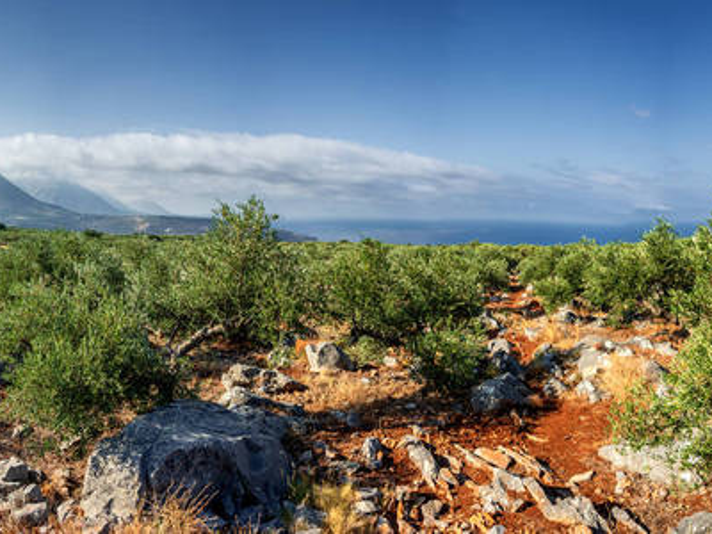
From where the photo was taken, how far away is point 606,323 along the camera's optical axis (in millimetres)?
28232

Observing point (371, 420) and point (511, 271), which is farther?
point (511, 271)

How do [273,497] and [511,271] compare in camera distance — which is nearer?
[273,497]

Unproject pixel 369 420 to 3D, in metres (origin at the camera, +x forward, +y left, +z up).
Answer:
(16.27, -0.48, -5.63)

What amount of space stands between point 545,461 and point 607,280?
54.1 ft

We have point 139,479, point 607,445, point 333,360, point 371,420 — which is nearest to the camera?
point 139,479

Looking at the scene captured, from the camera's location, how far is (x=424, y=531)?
10.2 m

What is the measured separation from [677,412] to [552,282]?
2462cm

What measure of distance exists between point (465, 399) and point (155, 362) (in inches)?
462

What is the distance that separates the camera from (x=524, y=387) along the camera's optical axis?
18458 mm

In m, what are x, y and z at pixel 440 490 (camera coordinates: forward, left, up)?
(11.77, -2.22, -5.89)

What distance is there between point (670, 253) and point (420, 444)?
764 inches

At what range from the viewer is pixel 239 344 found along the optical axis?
26.4 metres

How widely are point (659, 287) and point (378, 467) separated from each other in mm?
21547

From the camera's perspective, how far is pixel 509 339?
89.8 ft

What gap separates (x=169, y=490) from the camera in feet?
32.7

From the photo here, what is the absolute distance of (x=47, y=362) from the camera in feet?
36.1

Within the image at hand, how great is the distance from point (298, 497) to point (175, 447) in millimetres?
3271

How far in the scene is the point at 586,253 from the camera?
35.3 m

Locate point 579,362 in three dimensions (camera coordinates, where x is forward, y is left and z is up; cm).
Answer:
(1954, -970, -416)

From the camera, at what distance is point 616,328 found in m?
27.1

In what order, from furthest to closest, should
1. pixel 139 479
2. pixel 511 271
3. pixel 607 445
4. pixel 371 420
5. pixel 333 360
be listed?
pixel 511 271
pixel 333 360
pixel 371 420
pixel 607 445
pixel 139 479

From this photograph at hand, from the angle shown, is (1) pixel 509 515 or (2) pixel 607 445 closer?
(1) pixel 509 515
